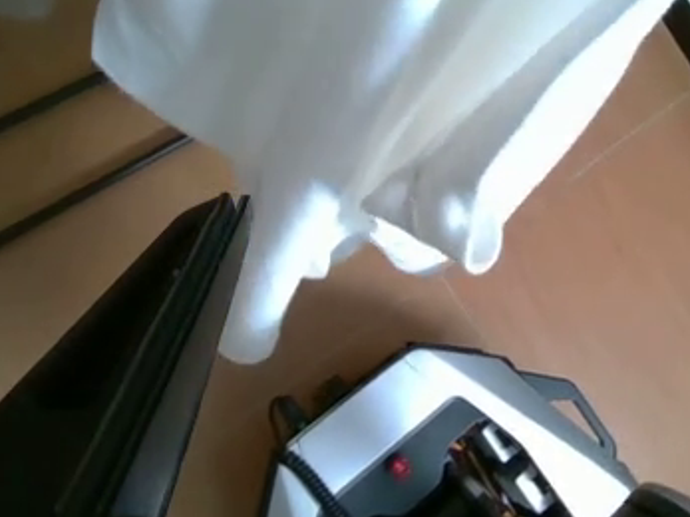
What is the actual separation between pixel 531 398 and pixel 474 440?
14.0cm

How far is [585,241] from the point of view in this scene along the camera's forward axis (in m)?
1.33

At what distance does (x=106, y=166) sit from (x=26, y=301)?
257 millimetres

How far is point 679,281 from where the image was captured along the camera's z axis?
4.441 ft

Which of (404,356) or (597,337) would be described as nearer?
(404,356)

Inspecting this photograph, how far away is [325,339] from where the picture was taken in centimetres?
120.2

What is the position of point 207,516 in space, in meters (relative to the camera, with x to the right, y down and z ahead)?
(-0.218, 0.418, 1.108)

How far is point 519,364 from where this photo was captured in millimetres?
1257

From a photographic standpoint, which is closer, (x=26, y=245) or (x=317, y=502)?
(x=317, y=502)

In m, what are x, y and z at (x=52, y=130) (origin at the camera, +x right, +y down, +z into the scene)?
(-0.493, -0.221, 1.180)

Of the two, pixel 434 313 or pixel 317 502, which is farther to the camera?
pixel 434 313

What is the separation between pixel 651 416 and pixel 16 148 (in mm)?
1287

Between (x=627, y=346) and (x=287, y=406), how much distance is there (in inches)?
29.93

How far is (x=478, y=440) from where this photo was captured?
106.2cm

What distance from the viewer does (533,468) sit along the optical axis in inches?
41.33

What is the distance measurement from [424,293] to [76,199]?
0.63 meters

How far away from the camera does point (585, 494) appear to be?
1.03 metres

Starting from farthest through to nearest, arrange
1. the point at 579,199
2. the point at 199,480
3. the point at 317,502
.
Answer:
1. the point at 579,199
2. the point at 199,480
3. the point at 317,502

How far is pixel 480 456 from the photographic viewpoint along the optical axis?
1.08 metres

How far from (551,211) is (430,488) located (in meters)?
0.65

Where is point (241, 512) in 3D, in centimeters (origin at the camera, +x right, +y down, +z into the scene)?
(-16.6, 41.8, 111.6)

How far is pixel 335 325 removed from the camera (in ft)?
3.97

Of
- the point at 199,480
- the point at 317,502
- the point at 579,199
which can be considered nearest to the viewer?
the point at 317,502
